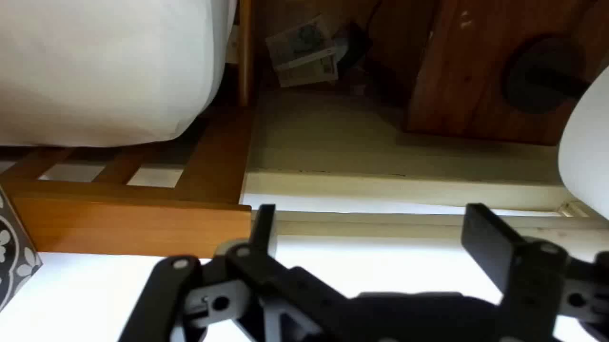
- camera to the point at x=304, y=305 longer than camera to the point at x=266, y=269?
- No.
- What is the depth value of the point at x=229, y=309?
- 0.115 meters.
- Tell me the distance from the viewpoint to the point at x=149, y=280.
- 0.102 meters.
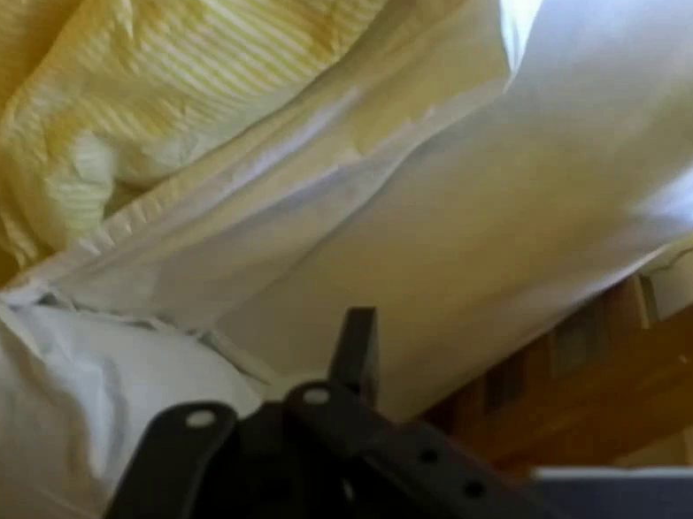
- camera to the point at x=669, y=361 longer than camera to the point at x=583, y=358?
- No.
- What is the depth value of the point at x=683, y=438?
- 0.483 meters.
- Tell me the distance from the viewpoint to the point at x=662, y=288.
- 0.522 meters.
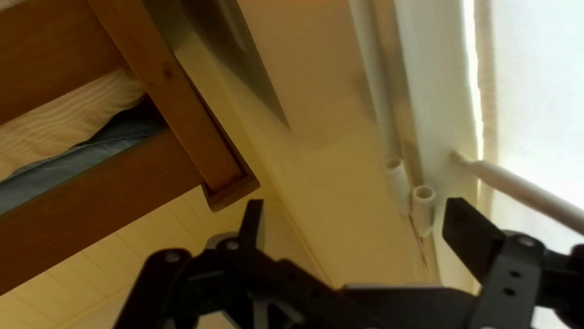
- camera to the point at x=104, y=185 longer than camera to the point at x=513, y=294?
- Yes.
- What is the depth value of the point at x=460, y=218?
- 0.144 meters.
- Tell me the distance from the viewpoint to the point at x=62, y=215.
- 0.356 meters.
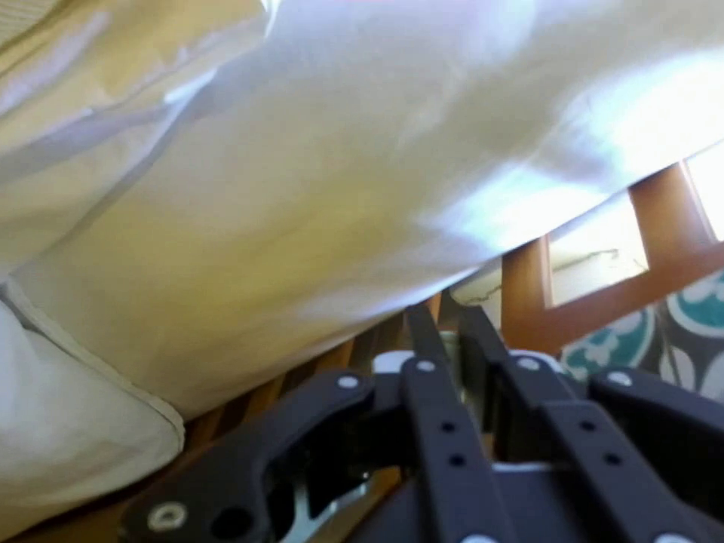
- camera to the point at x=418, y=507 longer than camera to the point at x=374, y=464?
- No.
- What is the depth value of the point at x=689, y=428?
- 0.106 meters.
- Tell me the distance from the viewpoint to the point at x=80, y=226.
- 0.421 meters.
